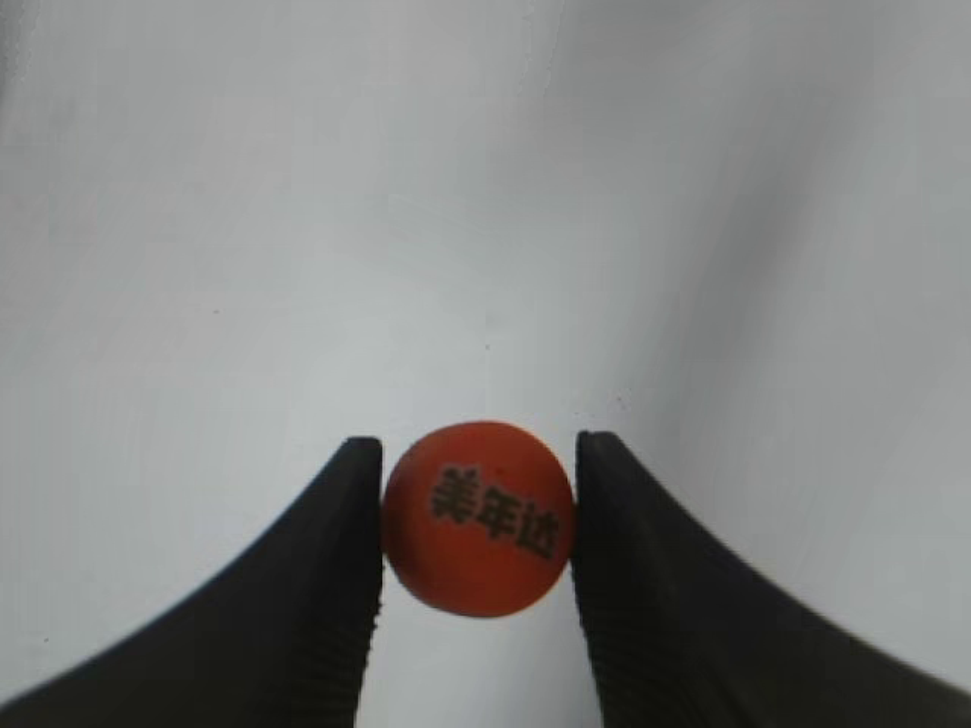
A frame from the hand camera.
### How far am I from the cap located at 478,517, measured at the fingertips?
The cap located at 478,517 lies roughly 1.7 cm from the fingertips.

